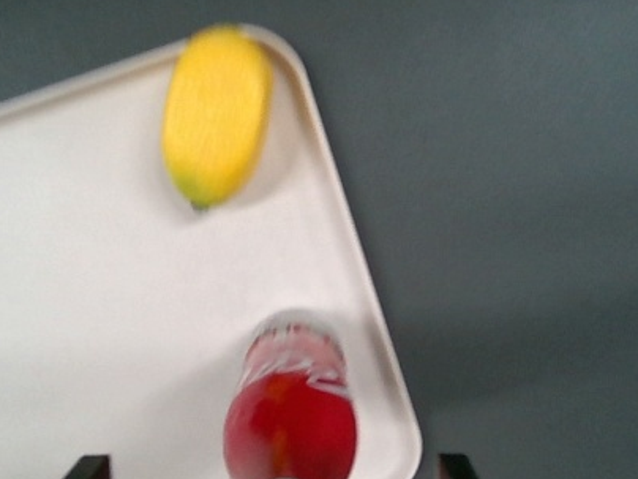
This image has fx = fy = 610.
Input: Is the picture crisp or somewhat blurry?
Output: Somewhat blurry
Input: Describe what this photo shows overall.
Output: A pale, shallow tray with rounded corners sits on a dark grey surface. A yellow, mango-like object lies near its upper corner, and a red and pink bottle-like item is near the lower corner. Two dark gripper tips poke in at the bottom edge.
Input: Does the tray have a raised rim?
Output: Yes, it does
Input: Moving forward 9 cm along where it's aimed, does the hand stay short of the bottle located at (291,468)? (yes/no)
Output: no
